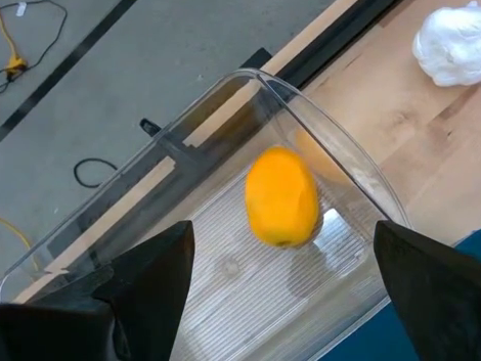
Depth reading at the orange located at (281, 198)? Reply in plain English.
0.228 m from the camera.
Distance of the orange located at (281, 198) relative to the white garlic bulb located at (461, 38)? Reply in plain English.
My estimate is 0.165 m.
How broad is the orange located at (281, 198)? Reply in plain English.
Around 0.051 m, I'd say.
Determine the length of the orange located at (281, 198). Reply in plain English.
0.072 m or so.
